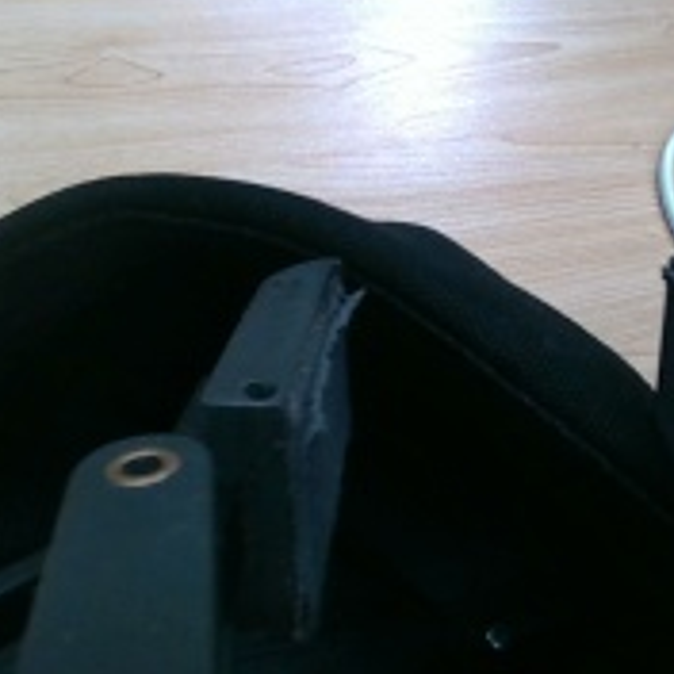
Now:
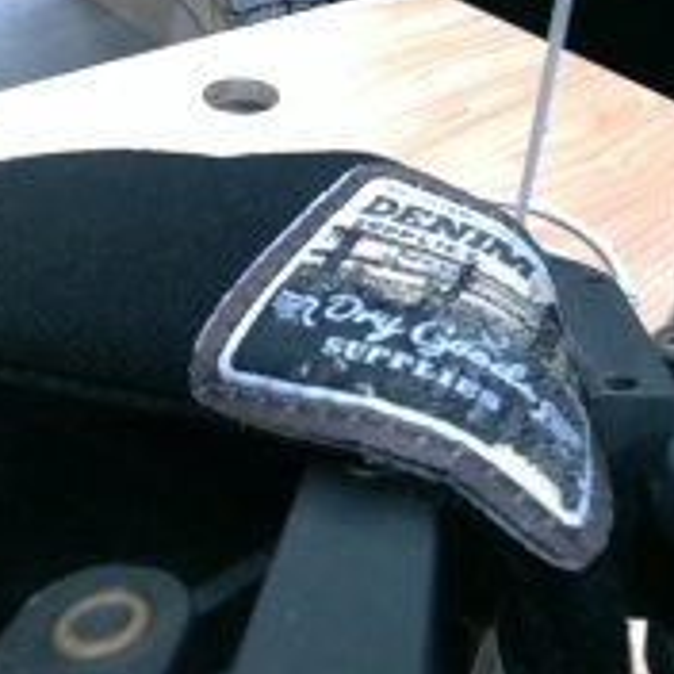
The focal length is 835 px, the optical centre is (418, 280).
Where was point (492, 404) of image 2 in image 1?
out of view
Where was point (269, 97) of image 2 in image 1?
out of view
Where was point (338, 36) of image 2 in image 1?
out of view
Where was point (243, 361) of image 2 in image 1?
out of view
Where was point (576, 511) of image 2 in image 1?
moved
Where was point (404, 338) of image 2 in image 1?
out of view
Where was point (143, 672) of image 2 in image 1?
on the gripper
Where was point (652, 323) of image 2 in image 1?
out of view
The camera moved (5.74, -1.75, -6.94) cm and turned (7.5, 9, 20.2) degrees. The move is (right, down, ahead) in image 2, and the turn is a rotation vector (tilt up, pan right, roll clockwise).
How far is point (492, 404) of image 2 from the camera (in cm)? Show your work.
Match in image 1: out of view, so can't triangulate
Depth ≈ 7.3 cm
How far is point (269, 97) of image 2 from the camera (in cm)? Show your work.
Match in image 1: out of view, so can't triangulate
Depth ≈ 53.1 cm
